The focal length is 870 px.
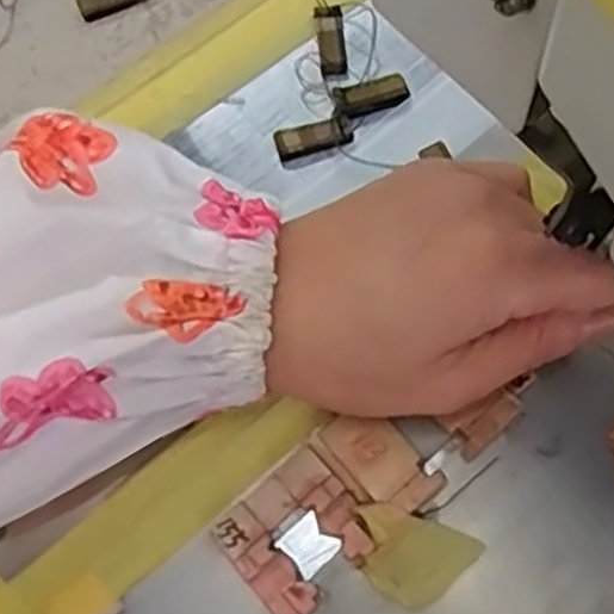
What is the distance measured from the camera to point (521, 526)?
0.818ft

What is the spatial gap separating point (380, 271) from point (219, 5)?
0.153 metres

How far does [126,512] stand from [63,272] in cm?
8.1

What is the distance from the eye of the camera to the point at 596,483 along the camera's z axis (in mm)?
253

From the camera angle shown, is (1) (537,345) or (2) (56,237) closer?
(2) (56,237)

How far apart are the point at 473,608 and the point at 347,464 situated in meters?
0.053

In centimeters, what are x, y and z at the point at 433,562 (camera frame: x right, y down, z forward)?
(3.5, 7.1, 24.4)

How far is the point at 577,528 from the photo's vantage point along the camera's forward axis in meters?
0.249

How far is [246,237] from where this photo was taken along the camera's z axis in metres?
0.227

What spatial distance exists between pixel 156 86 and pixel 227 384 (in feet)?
0.439

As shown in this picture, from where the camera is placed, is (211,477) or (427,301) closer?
(427,301)

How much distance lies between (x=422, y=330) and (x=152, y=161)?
84mm

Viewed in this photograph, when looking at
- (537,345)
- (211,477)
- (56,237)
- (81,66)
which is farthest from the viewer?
(81,66)

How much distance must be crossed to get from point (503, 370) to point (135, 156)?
0.371 ft

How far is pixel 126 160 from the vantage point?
0.758 ft

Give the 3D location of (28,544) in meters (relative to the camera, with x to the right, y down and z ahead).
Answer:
(-0.079, 0.067, 0.257)

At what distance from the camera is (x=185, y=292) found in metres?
0.216

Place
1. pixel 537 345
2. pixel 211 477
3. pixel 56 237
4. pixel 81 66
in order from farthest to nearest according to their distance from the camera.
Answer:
pixel 81 66
pixel 211 477
pixel 537 345
pixel 56 237

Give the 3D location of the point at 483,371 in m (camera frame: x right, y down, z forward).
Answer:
(0.047, 0.017, 0.230)

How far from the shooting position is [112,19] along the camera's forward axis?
1.048 feet

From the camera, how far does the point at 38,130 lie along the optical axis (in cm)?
22.4

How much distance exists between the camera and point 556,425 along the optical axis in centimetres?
25.8

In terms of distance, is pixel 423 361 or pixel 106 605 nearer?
pixel 423 361
